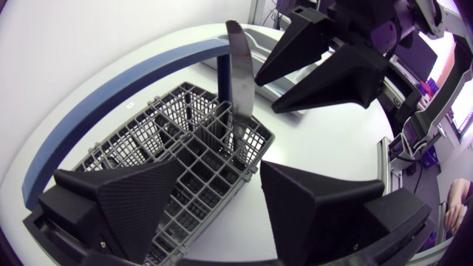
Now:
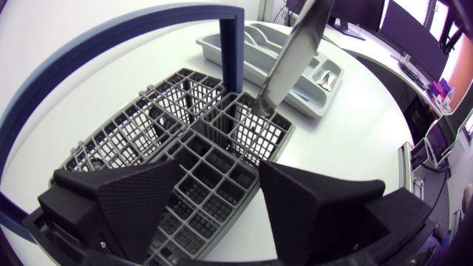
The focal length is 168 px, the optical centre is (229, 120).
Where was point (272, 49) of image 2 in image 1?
[260, 52]
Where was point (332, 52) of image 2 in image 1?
hidden
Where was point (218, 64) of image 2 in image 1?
[213, 70]
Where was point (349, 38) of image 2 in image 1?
hidden
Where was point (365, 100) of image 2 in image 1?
hidden
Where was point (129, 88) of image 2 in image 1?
hidden
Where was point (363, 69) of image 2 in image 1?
hidden
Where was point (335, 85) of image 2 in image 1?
hidden
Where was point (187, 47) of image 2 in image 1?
hidden
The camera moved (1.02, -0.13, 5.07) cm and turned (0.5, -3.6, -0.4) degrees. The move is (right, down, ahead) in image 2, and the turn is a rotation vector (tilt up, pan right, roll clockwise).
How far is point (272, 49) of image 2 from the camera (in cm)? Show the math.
In image 1: (260, 52)
Lens distortion: too large to triangulate
Depth by eye ≈ 48.4 cm
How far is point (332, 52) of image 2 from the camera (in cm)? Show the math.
In image 1: hidden, so can't triangulate
Depth by eye ≈ 57.5 cm
